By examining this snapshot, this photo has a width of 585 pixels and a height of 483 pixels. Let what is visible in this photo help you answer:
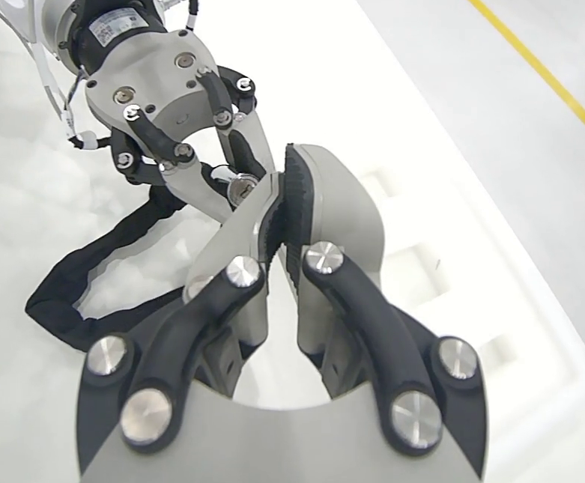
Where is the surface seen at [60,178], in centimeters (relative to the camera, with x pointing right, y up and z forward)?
(-22.0, 5.8, 33.1)

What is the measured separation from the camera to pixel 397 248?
326mm

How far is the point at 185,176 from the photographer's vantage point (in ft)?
0.64

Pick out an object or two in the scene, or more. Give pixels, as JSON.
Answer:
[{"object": "cable", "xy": [77, 284]}]

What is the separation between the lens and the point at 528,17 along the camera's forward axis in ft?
5.93

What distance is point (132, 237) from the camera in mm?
318

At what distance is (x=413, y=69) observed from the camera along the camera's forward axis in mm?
1416

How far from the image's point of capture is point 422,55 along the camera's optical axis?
1466 millimetres

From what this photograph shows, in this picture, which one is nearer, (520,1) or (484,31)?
(484,31)

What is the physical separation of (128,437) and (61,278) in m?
0.27

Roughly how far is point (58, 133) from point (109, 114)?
21.6 cm

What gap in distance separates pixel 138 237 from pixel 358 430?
0.29 meters

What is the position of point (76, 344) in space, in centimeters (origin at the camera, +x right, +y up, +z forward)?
(-15.9, -7.4, 27.7)

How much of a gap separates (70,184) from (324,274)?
0.33 meters

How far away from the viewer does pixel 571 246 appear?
47.51 inches

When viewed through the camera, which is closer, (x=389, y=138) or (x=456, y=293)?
(x=456, y=293)

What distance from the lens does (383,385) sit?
0.07 m

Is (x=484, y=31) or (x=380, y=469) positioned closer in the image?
(x=380, y=469)
